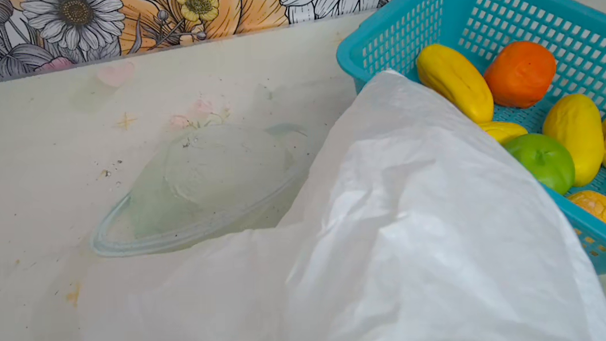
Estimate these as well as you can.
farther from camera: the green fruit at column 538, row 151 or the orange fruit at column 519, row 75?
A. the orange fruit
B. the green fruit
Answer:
A
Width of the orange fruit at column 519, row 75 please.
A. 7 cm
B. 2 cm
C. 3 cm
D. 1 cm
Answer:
A
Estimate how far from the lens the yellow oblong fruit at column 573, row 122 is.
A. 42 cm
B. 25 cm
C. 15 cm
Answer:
A
